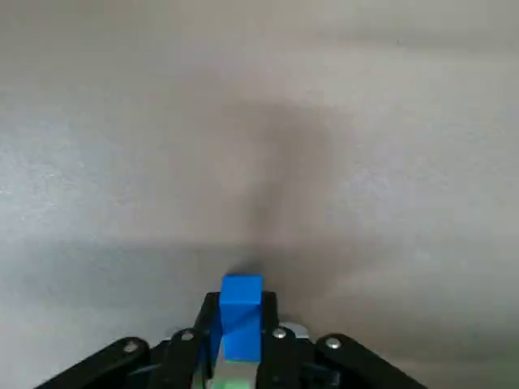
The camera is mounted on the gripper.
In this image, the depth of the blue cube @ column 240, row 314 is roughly 5 inches.
